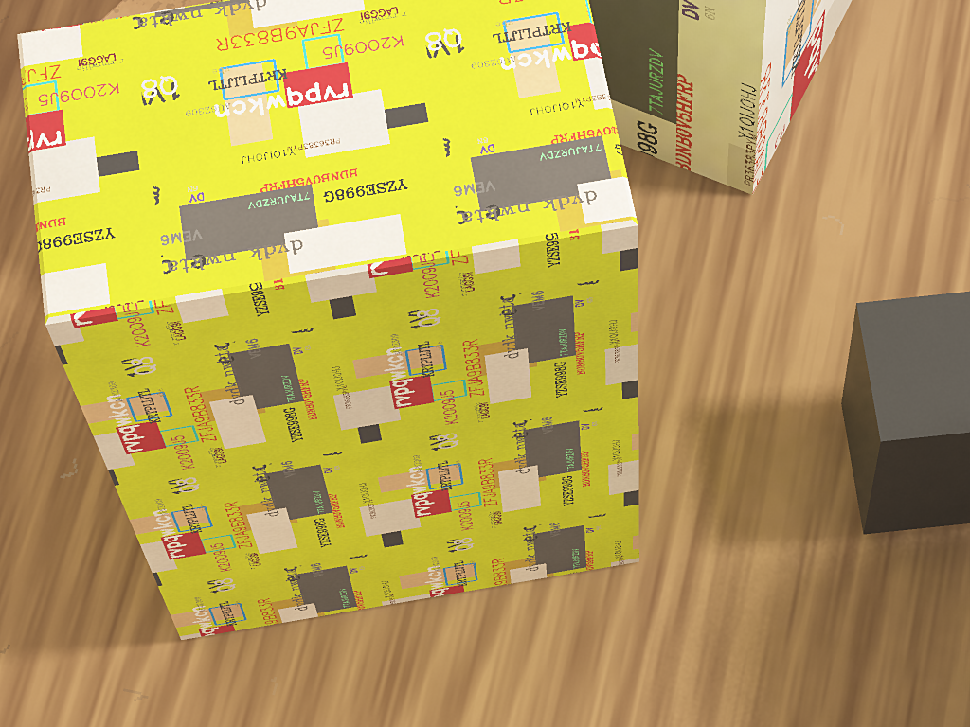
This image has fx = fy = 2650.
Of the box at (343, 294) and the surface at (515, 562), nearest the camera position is the box at (343, 294).
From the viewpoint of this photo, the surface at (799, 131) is 62.4 centimetres away.
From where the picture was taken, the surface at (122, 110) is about 46.0 centimetres away.
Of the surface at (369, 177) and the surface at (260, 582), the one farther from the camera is the surface at (260, 582).
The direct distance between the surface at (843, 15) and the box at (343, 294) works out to 22.8 centimetres.
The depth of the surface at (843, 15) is 63.6 centimetres.
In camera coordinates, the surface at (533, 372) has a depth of 48.7 centimetres.
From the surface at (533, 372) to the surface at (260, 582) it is 9.6 centimetres.
